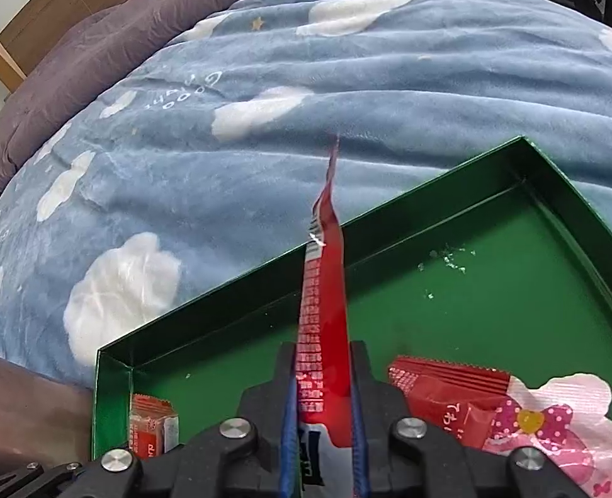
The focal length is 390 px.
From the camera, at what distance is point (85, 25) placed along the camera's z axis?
45.53 inches

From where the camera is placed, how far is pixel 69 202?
506 mm

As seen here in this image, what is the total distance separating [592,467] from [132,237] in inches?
14.79

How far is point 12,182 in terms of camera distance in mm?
944

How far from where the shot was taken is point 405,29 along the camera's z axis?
35.4 centimetres

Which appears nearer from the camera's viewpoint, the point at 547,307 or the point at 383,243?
the point at 547,307

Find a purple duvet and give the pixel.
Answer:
[204, 7]

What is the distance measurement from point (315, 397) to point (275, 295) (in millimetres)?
127

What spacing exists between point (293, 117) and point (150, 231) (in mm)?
162

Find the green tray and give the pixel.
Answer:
(551, 293)

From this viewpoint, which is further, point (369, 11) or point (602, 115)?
point (369, 11)

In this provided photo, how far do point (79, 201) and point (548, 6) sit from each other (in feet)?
2.11

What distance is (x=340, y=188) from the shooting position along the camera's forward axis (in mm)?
248

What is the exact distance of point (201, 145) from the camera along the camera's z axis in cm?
38.5

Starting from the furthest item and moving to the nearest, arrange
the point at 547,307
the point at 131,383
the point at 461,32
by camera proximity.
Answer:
the point at 461,32
the point at 131,383
the point at 547,307

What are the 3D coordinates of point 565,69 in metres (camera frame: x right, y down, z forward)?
(0.190, -0.134, 0.216)

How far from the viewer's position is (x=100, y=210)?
1.392 feet

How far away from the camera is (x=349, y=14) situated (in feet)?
1.44

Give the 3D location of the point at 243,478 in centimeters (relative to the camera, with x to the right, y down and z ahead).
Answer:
(-1.3, 4.5, 6.6)

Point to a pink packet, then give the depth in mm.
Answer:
(571, 423), 109 mm
